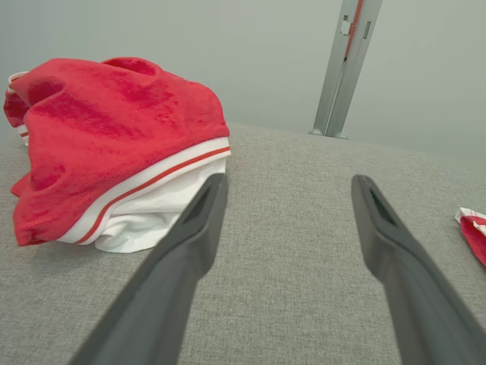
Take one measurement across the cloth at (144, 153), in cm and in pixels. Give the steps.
Physical span ≈ 14.3 cm
Endpoints: (29, 156), (229, 152)
Apparent span = √((229 - 29)² + (156 - 152)²) = 200 px
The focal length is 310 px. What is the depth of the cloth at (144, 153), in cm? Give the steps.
Distance from the camera = focal length × physical span / apparent span = 310 × 14.3 / 200 = 22.2 cm
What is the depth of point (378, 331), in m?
0.202
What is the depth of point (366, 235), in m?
0.088
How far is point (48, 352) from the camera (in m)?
0.164
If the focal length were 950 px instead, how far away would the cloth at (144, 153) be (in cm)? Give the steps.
Distance from the camera = focal length × physical span / apparent span = 950 × 14.3 / 200 = 67.9 cm
